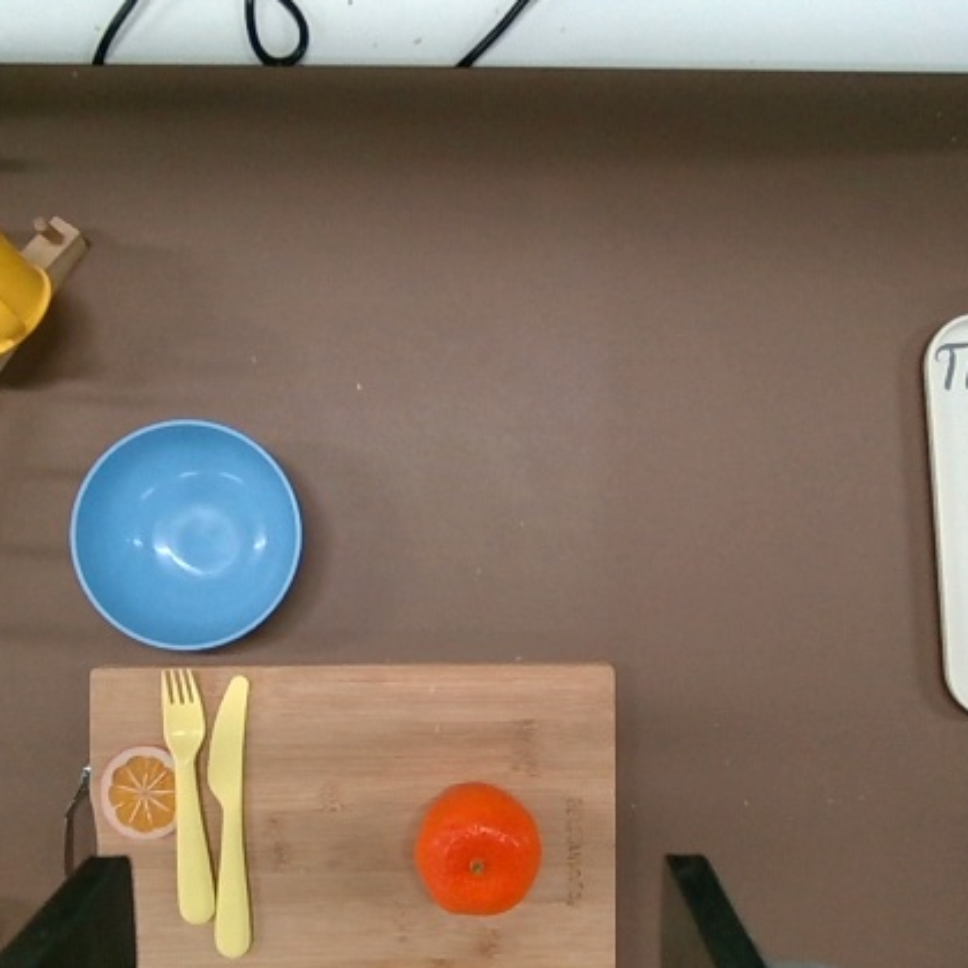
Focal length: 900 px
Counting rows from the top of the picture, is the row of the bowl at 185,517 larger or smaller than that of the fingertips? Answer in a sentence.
The row number is smaller for the bowl at 185,517.
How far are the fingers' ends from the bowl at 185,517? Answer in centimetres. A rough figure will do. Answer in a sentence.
The separation between the fingertips and the bowl at 185,517 measures 43 centimeters.
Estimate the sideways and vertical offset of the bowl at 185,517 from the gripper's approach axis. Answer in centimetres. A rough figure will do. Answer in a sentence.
The in-plane displacement from the gripper axis to the bowl at 185,517 amounts to 16 centimeters to the left and 4 centimeters up.
